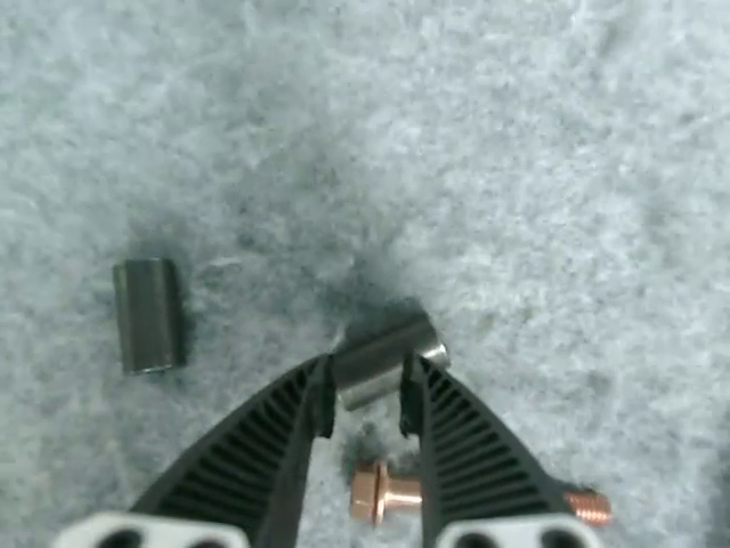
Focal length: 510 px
Operator: Distance of point <396, 61> from the lens?
Robot: 6.8 in.
Operator: How far does the camera sit from point <236, 434>?
Robot: 3.7 in.
Operator: What's the 3D distance the copper-coloured hex-headed bolt seen at <383, 493> to the short grey metal cylinder sleeve seen at <386, 356>?
Robot: 1.4 in.
Operator: what is distance of the short grey metal cylinder sleeve seen at <386, 356> to the camera
Robot: 5.8 in.
Operator: Find the distance between the copper-coloured hex-headed bolt seen at <383, 493> and the camera.
Robot: 5.5 in.
Operator: Hey, which is nearer the camera, point <484, 436> or point <435, 152>?
Robot: Point <484, 436>.
Operator: Distance between point <179, 303> and point <396, 61> please
Robot: 4.1 in.
Operator: What's the distance to point <179, 303> from the camera position?
Robot: 6.2 in.
